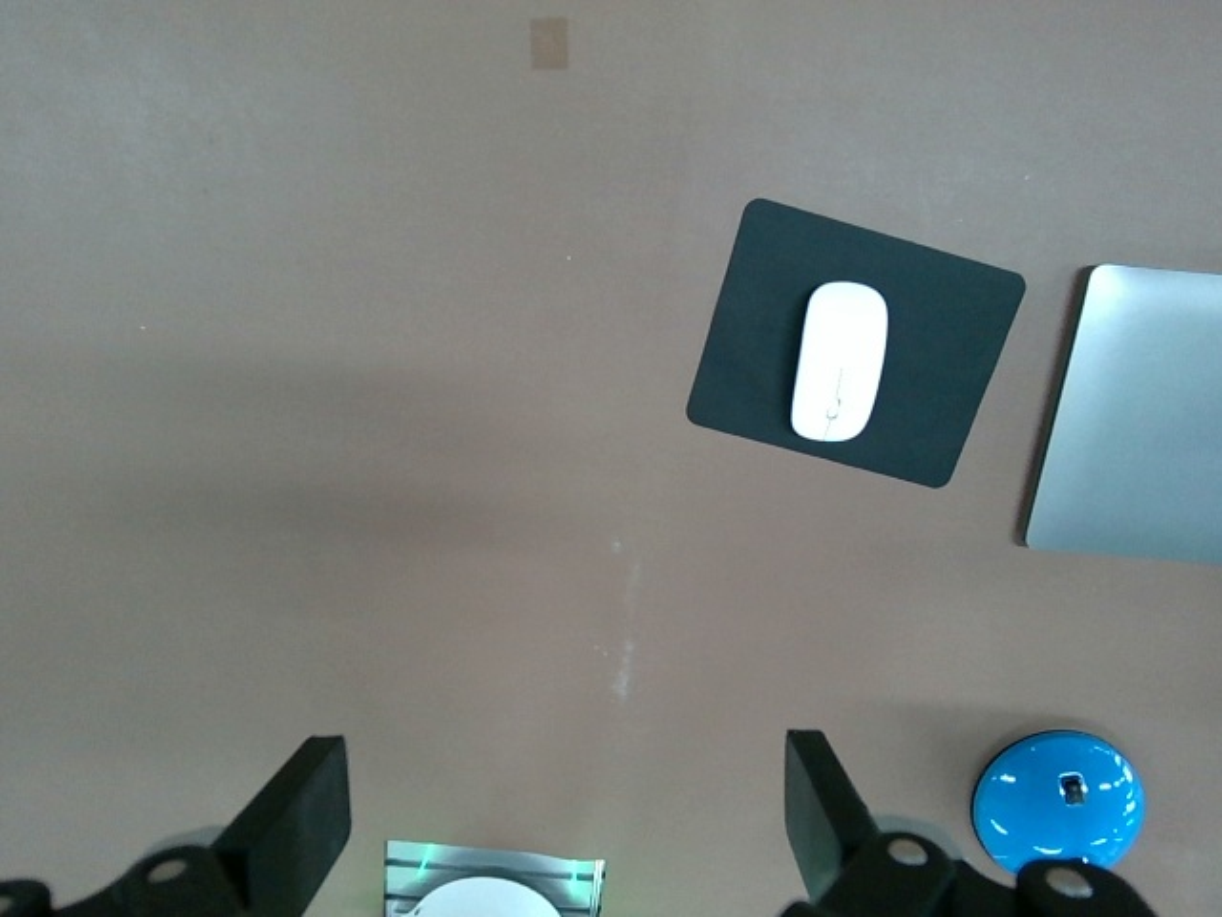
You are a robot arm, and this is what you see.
1. Is the breadth of the mouse at 841,362 smaller than 40 millimetres? Reply YES or NO.
NO
2. What's the end-to-end length of the mouse at 841,362 (mm)? Leave out the unit.
112
